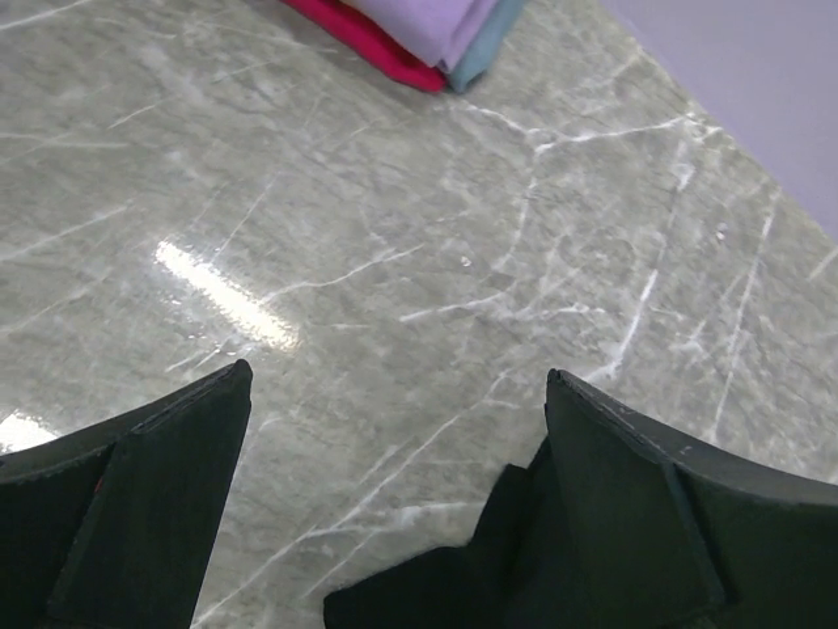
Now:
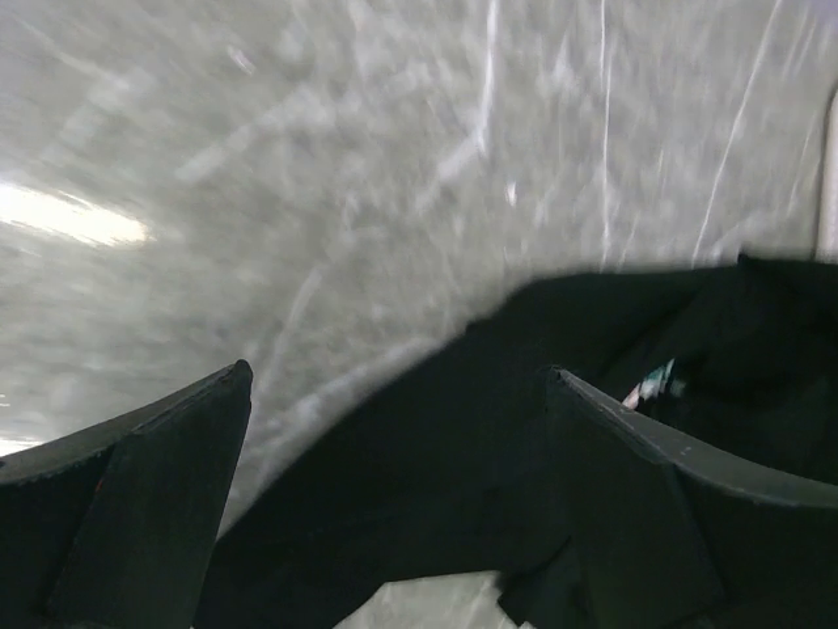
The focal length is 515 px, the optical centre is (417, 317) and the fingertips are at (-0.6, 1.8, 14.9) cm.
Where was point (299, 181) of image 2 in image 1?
[472, 352]
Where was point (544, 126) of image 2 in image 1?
[667, 380]
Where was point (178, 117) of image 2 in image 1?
[416, 285]
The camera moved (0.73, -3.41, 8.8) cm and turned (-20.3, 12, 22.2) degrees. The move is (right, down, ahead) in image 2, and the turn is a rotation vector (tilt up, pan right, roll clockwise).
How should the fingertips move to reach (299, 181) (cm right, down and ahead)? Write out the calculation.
Match in image 1: (472, 352)
Lens distortion: small
Without the rotation = (472, 352) rotated by (20.3, -12, -22.2) degrees = (338, 166)
Disparity in x = 338 - 299 = 39 px
Pixels from centre = 338 - 417 = -79 px
Depth = (focal length · move right - pixels from centre · move ahead) / disparity = (515 · 0.73 - (-79) · 8.8) / 39 = (375.95 - (-695.2)) / 39 = 1071.15 / 39 = 27.5 cm
Right of the camera = (x - centre x) · depth / focal length = (299 - 417) · 27.5 / 515 = -6.3 cm
Down from the camera = (y - centre y) · depth / focal length = (181 - 317) · 27.5 / 515 = -7.3 cm
From the fingertips = (right, down, depth) - fingertips = (-6.3, -7.3, 27.5) - (-0.6, 1.8, 14.9) = (-5.7, -9.1, 12.6) cm
Between the fingers? no
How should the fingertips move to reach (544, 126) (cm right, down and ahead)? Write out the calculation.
Match in image 1: (667, 380)
Lens distortion: small, but the shift is too small to rely on once the turn is undone
Depth ≈ 34.4 cm
Right of the camera = (x - centre x) · depth / focal length = (544 - 417) · 34.4 / 515 = 8.5 cm
Down from the camera = (y - centre y) · depth / focal length = (126 - 317) · 34.4 / 515 = -12.8 cm
From the fingertips = (right, down, depth) - fingertips = (8.5, -12.8, 34.4) - (-0.6, 1.8, 14.9) = (9.1, -14.6, 19.5) cm
Between the fingers? no
